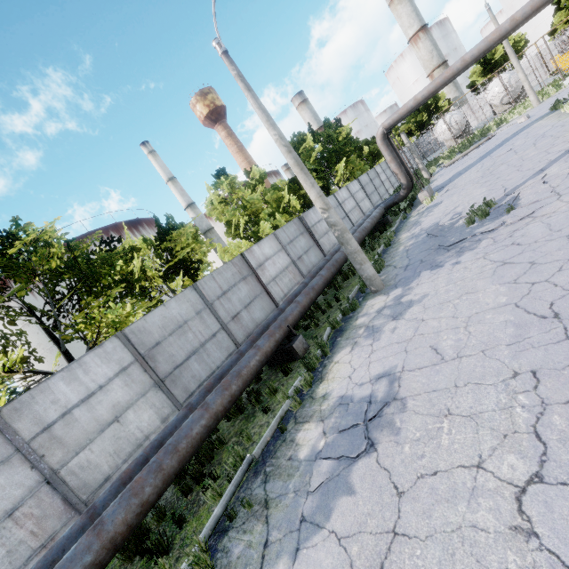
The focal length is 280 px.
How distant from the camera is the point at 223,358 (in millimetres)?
10062

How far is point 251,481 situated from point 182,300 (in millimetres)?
6194

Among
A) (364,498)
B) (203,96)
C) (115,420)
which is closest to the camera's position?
(364,498)

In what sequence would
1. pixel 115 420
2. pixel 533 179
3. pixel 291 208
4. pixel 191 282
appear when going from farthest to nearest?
pixel 291 208 → pixel 191 282 → pixel 533 179 → pixel 115 420

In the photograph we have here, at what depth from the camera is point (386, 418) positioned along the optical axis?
14.7 ft

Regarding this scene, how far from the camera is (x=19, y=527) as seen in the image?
570cm

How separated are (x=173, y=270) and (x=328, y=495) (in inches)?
495

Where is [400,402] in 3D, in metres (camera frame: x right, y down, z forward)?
(1.87, 1.90, 4.59)

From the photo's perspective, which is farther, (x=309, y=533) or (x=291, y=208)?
(x=291, y=208)

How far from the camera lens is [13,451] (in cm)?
602

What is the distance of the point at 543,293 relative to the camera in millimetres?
4719

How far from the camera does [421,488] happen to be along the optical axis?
128 inches

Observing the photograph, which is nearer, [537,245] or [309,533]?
[309,533]

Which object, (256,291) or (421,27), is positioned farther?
(421,27)

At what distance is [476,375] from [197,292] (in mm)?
8527

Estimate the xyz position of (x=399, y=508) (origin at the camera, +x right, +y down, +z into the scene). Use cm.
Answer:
(130, 253, 322)

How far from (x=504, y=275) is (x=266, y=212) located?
541 inches

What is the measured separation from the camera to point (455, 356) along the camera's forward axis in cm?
470

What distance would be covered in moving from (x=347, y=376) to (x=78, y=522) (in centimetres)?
552

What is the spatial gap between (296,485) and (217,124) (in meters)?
80.1

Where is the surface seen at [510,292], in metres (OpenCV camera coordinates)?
(4.17, 0.16, 5.25)

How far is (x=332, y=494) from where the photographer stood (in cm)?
389

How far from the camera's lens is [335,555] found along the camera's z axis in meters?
3.20
